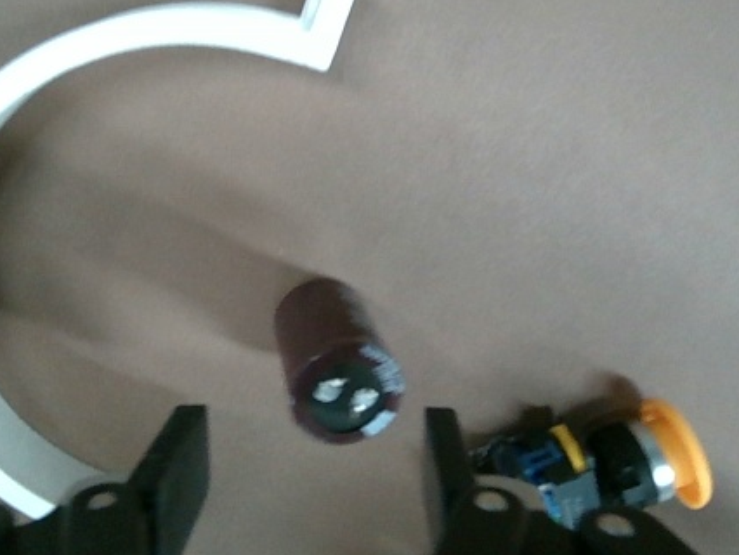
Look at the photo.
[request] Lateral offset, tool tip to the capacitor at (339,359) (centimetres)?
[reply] Right: 0.6 centimetres.
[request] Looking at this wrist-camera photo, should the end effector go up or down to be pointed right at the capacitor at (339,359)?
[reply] Up.
